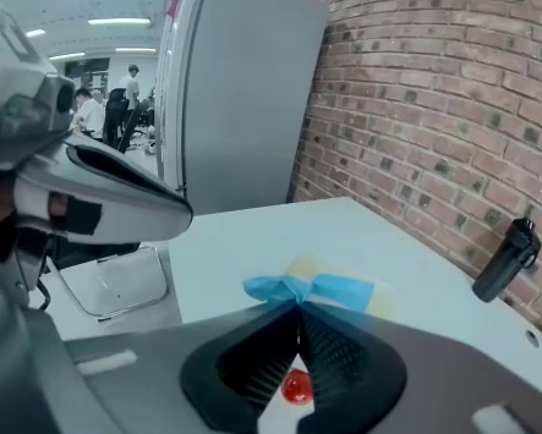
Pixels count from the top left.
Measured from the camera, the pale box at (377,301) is 26.7 cm away.
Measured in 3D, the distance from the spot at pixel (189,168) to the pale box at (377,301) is 65.5 cm.
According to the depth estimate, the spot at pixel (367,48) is 46.1 cm from the camera.
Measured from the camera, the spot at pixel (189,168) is 61.2 cm away.
